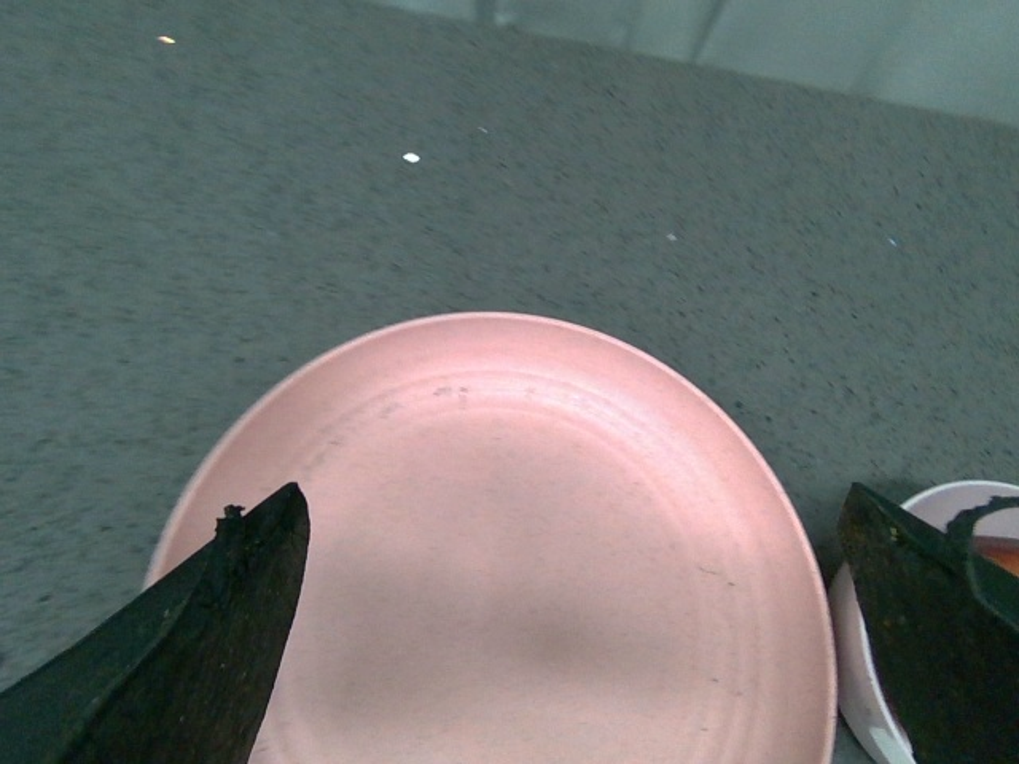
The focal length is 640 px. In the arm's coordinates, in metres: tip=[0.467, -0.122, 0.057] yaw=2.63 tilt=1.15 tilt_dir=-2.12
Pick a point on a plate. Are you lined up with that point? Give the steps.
Plate: at (564, 569)
Where the gripper would land if lowered vertically: (490, 687)
Gap right in the image ~ 0.026 m
Gap up in the image ~ 0.041 m
Image right, in the arm's axes = (cos(yaw), sin(yaw)) = (cos(2.63), sin(2.63)) = (-0.872, 0.490)
Image up, in the arm's axes = (-sin(yaw), cos(yaw)) = (-0.490, -0.872)
Move = gap right * image right + gap up * image up = 0.026 * (-0.872, 0.490) + 0.041 * (-0.490, -0.872) = (-0.043, -0.023) m
Target = tip + move = (0.467, -0.122) + (-0.043, -0.023) = (0.424, -0.145) m
Length of the move = sqrt((-0.043)**2 + (-0.023)**2) = 0.049 m
Lined up (within 0.02 m)? 0.049 >= 0.02, so no
